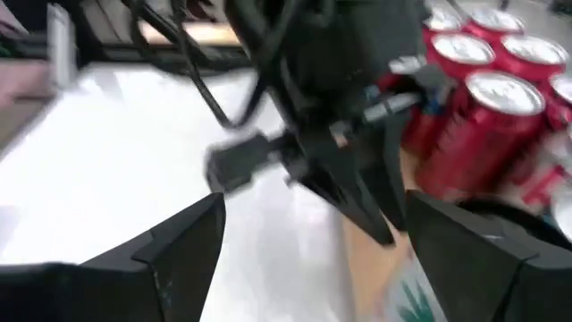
Operator: What's the distance from my viewpoint to the spot at pixel 274,266?
1. 15.6 centimetres
2. 59.2 centimetres
3. 30.3 centimetres
Robot: 3.
Operator: What depth does the camera see the spot at pixel 209,228 at?
1. 2.6 centimetres
2. 1.4 centimetres
3. 8.6 centimetres
4. 4.7 centimetres
Robot: 3.
Operator: What's the as-the-crow-flies distance from the spot at pixel 242,241 to the spot at pixel 440,115?
1. 39.4 centimetres
2. 24.8 centimetres
Robot: 2.
